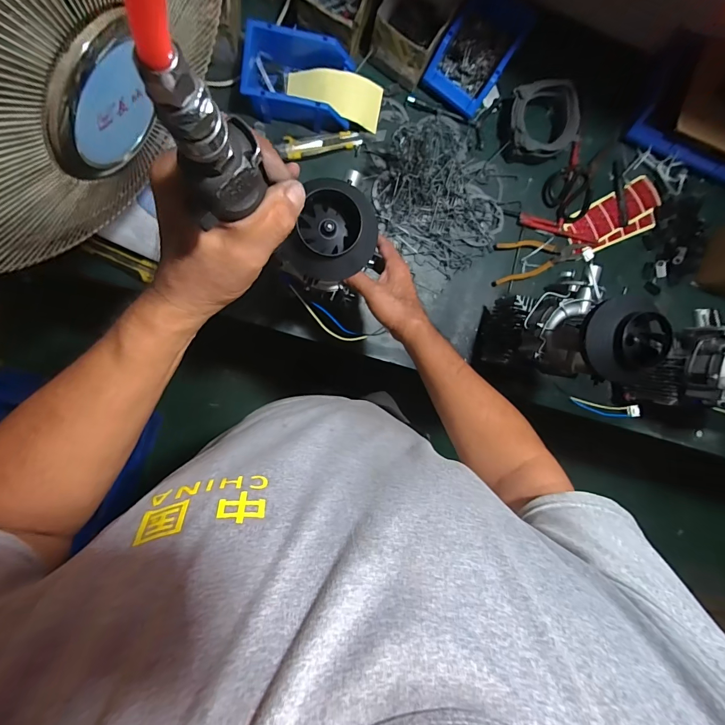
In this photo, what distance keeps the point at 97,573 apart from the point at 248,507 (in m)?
0.07

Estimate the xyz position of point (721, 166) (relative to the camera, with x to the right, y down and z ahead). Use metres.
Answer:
(0.764, -0.417, 0.791)

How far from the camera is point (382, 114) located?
0.70 m

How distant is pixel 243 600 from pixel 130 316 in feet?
0.65

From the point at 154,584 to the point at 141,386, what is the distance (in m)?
0.15

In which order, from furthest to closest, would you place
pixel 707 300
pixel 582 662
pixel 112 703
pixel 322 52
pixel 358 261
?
pixel 707 300 → pixel 322 52 → pixel 358 261 → pixel 582 662 → pixel 112 703

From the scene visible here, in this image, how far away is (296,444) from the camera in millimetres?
292

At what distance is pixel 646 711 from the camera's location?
151 mm

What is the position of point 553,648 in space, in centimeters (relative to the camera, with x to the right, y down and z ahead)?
(8.4, 12.5, 16.2)

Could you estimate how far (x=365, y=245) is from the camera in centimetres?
41.1

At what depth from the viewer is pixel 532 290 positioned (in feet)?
2.54

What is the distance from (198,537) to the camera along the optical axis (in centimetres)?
19.1

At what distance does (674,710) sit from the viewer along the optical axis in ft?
0.50

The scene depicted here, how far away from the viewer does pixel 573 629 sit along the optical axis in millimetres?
174

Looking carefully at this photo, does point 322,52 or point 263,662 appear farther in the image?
point 322,52

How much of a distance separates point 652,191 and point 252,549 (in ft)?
3.35

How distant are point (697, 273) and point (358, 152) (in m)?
0.80

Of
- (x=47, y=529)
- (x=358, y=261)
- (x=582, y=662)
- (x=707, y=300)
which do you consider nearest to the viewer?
(x=582, y=662)

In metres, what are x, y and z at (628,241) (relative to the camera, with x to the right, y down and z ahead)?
(0.572, -0.259, 0.796)

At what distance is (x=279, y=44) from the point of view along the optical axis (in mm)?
621

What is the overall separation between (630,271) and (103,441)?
3.233ft

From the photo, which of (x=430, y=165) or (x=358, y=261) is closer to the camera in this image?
(x=358, y=261)
